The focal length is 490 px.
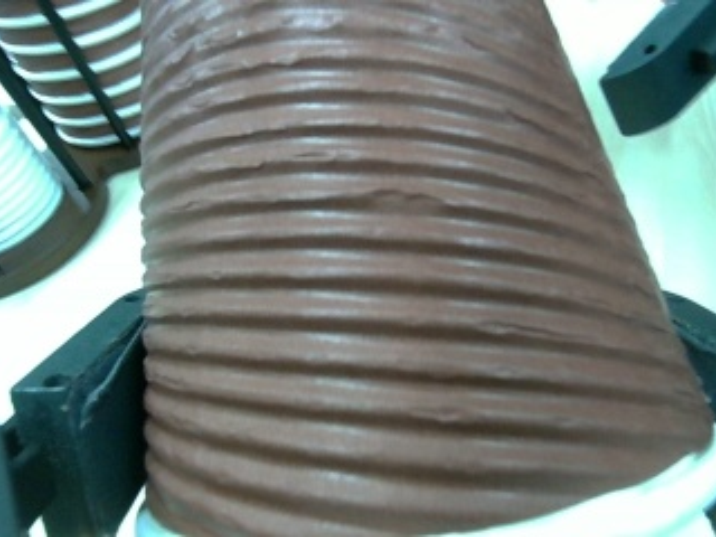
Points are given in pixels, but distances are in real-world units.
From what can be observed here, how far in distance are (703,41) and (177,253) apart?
12.9 centimetres

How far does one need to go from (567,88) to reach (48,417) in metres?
0.081

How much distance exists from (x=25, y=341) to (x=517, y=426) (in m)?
0.241

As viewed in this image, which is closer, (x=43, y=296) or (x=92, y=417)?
(x=92, y=417)

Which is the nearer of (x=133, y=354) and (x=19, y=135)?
(x=133, y=354)

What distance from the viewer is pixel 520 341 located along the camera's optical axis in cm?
5.0

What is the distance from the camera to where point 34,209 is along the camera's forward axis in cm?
24.6

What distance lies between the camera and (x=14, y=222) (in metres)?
0.239

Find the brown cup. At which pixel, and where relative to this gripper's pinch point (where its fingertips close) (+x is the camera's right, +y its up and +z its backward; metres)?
[397,278], offset (-0.005, 0.007, 0.063)

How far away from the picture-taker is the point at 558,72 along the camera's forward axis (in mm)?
66

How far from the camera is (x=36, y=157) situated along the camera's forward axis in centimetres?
24.9

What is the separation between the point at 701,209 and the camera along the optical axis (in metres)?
0.219

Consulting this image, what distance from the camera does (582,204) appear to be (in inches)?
2.38

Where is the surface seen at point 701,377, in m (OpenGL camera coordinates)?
(0.048, -0.015, -0.068)

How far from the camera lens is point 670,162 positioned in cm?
24.0

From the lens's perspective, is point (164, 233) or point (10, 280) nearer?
point (164, 233)

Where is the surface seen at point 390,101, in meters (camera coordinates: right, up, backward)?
(0.004, 0.019, -0.055)

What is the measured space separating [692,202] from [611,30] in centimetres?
17.1
